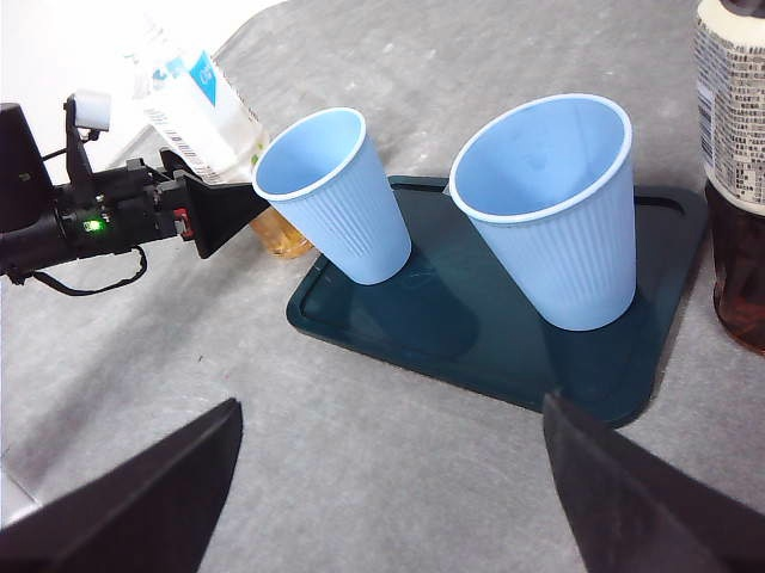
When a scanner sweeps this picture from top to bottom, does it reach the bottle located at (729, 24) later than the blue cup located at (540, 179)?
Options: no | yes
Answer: no
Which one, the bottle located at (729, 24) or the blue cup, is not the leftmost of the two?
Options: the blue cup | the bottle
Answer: the bottle
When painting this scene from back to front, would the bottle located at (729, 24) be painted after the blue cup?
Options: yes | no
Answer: yes
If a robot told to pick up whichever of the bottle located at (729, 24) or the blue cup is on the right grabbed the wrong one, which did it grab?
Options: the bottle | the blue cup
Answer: the blue cup
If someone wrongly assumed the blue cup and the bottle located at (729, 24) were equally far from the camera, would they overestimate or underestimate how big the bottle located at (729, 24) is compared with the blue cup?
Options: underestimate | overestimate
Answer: overestimate
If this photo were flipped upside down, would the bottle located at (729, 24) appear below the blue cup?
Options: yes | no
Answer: yes
